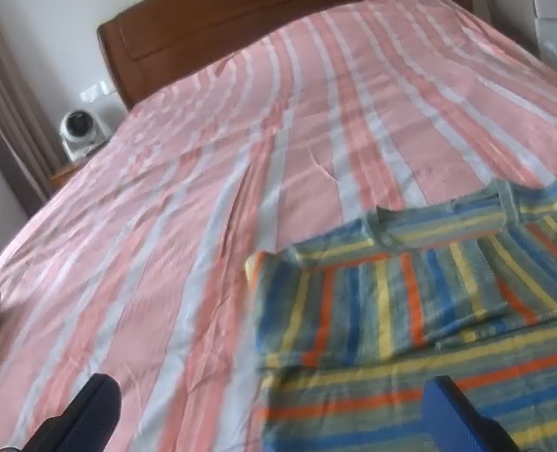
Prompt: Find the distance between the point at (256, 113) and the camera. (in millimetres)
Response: 986 millimetres

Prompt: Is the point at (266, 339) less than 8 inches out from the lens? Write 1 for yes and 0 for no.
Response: 0

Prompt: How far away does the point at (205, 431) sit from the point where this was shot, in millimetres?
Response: 253 millimetres

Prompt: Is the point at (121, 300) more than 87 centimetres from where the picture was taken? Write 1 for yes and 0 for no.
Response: 0

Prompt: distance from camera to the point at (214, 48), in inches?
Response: 64.0 inches

